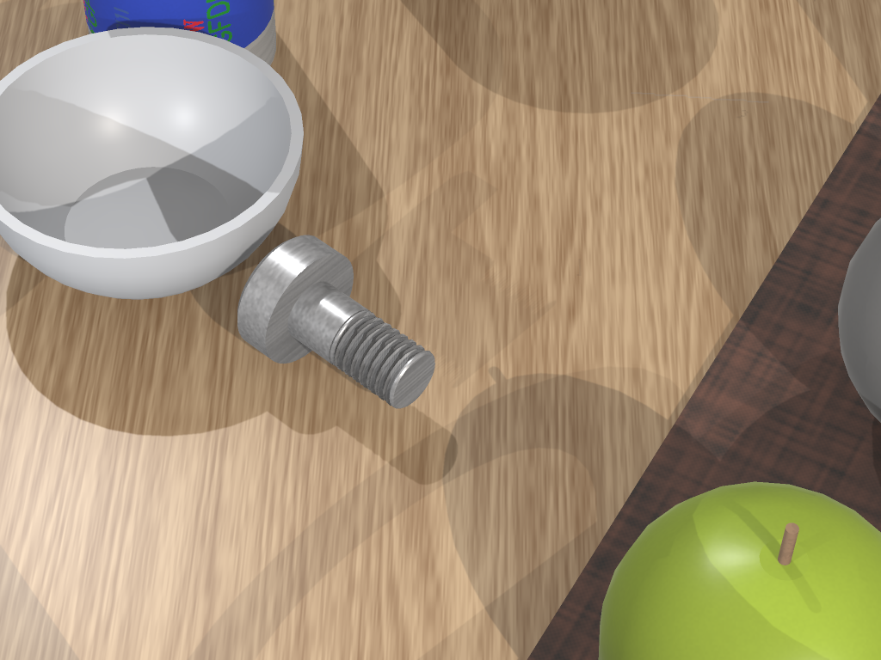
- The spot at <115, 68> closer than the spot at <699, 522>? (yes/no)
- no
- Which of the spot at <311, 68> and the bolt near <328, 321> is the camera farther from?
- the spot at <311, 68>
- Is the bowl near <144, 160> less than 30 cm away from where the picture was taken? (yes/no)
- no
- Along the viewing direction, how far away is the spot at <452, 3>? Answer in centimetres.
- approx. 56.9 cm
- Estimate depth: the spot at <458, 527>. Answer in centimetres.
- approx. 44.7 cm
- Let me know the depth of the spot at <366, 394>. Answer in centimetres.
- approx. 47.2 cm
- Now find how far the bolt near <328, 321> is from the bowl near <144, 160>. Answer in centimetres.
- approx. 8.9 cm
